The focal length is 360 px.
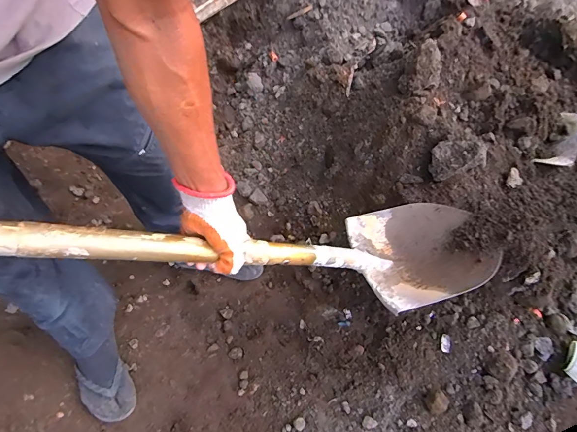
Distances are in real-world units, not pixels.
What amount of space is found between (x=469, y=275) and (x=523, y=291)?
0.761ft

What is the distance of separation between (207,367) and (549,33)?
1.32m

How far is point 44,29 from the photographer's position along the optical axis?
1.332 feet

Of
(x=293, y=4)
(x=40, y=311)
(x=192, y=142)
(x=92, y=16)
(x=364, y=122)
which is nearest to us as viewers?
(x=192, y=142)

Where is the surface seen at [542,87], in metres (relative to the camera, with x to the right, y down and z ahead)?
(0.750, -0.379, 1.061)

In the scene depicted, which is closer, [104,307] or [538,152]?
[104,307]

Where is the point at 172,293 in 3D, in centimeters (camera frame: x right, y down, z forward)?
(-30.8, 20.6, 94.0)

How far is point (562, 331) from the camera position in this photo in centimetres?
83.4

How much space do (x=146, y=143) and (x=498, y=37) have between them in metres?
1.01

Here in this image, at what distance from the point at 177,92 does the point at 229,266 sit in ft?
0.79

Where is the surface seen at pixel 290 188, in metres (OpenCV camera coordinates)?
(0.007, -0.084, 1.090)

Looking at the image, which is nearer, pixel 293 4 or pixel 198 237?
pixel 198 237

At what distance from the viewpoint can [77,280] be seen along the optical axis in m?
0.70

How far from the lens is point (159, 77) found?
32.1 centimetres

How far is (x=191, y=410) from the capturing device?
0.79m

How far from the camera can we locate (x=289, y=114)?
1.14 meters

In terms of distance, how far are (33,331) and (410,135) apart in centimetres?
101.8

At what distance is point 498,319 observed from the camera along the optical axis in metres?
0.80

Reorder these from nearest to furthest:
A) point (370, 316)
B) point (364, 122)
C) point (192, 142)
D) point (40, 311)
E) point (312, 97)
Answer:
point (192, 142) → point (40, 311) → point (370, 316) → point (364, 122) → point (312, 97)

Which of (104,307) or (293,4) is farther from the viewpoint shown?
(293,4)

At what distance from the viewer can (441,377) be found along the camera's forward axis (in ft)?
2.61

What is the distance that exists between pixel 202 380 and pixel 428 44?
99.1cm

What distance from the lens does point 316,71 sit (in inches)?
44.22
